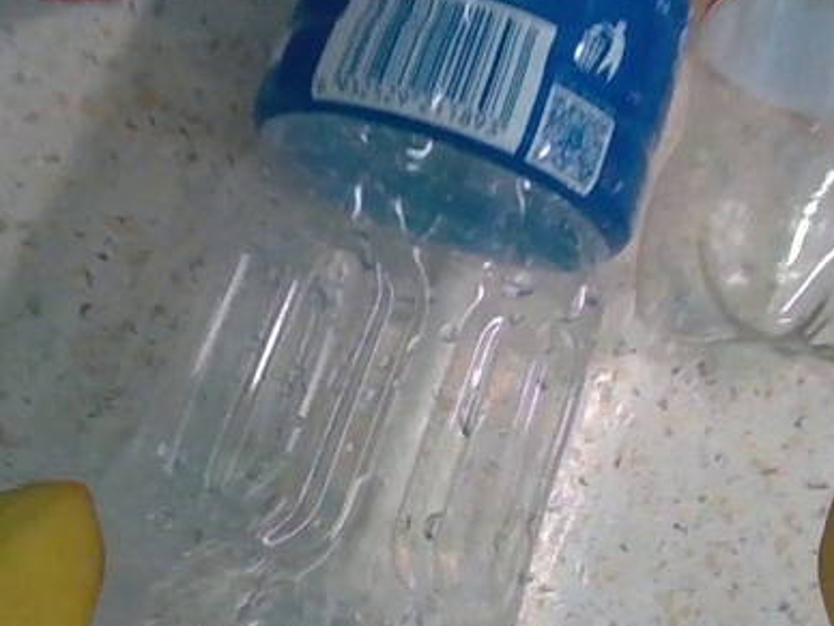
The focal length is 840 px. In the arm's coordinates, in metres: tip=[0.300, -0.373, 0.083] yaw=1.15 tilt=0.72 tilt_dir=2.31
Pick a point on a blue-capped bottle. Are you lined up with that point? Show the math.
Blue-capped bottle: at (325, 498)
Going straight down, the gripper lands at: (339, 468)
Error right in the image: about -0.002 m
Error up in the image: about -0.005 m
Image right, in the arm's axes = (cos(yaw), sin(yaw)) = (cos(1.15), sin(1.15)) = (0.408, 0.913)
Image up, in the arm's axes = (-sin(yaw), cos(yaw)) = (-0.913, 0.408)
Move = error right * image right + error up * image up = -0.002 * (0.408, 0.913) + (-0.005) * (-0.913, 0.408) = (0.004, -0.004) m
Goal = tip + move = (0.300, -0.373) + (0.004, -0.004) = (0.304, -0.377) m
Distance to move = sqrt(0.004^2 + (-0.004)^2) = 0.006 m
Lined up (within 0.02 m)? 0.006 < 0.02, so yes
